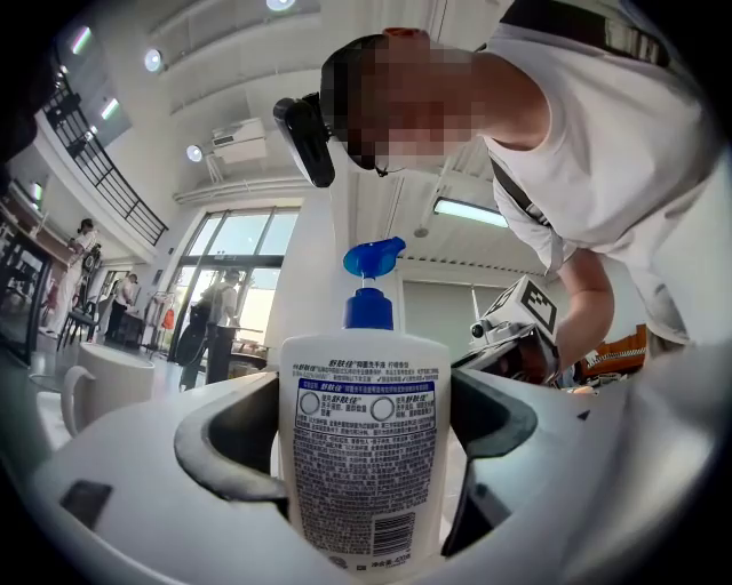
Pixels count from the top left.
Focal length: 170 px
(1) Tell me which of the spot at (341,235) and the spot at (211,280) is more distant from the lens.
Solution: spot at (211,280)
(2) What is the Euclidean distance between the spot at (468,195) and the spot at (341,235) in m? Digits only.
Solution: 1.98
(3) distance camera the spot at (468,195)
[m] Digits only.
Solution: 2.04
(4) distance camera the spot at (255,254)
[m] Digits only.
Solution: 3.83
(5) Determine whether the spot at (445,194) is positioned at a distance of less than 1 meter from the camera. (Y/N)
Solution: N
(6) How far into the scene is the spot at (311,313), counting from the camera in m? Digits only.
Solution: 3.08
